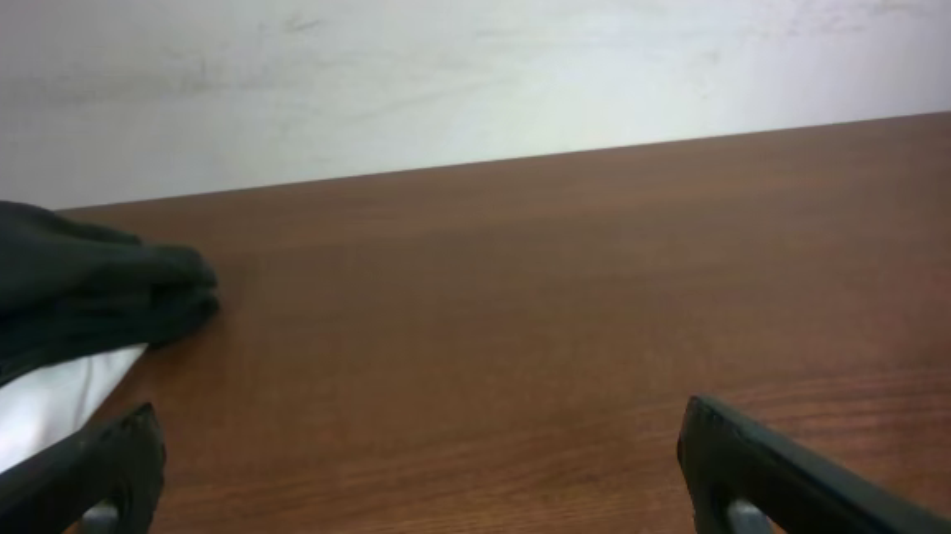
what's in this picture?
a brown wood-look surface against a pale wall, with some dark and white fabric at the left edge and two dark gripper fingers at the bottom corners.

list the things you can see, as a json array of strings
["brown wood-look surface", "pale wall", "dark fabric", "white fabric", "left gripper finger", "right gripper finger"]

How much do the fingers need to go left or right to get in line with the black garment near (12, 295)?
Close to 21.1 cm to the left.

